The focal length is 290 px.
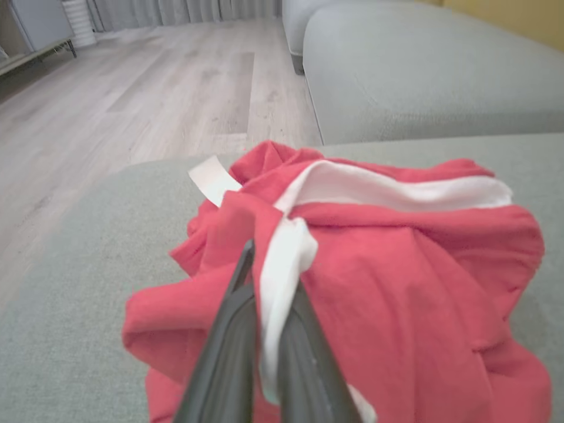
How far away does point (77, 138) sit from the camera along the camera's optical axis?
1184 millimetres

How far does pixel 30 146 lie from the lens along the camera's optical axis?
45.54 inches

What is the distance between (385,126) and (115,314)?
1.646 feet

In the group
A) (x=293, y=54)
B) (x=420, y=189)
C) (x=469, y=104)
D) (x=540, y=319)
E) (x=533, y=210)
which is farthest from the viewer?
(x=293, y=54)

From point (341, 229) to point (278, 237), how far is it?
0.062 metres

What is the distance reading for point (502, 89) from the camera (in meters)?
0.526

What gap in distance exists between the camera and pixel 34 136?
122.0 centimetres

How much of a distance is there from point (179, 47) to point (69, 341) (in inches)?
101.22

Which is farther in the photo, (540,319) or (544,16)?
(544,16)

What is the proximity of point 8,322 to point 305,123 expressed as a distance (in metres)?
1.143

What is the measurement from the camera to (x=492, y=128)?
511mm

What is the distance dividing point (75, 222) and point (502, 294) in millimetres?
349

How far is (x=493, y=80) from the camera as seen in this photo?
1.777 feet

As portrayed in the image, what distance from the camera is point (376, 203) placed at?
14.7cm

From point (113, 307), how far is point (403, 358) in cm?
19.3

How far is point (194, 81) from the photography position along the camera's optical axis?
164.3 cm

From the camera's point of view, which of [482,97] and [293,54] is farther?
[293,54]

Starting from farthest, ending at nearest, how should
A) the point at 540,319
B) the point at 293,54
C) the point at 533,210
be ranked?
the point at 293,54 > the point at 533,210 > the point at 540,319

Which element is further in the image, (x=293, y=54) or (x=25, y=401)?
(x=293, y=54)

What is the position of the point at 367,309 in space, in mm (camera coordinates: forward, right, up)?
(112, 33, -38)

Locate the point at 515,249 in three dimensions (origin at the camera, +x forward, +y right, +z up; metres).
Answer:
(0.145, 0.116, -0.019)

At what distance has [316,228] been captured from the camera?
140 millimetres

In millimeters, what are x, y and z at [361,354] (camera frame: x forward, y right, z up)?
(108, 30, -55)
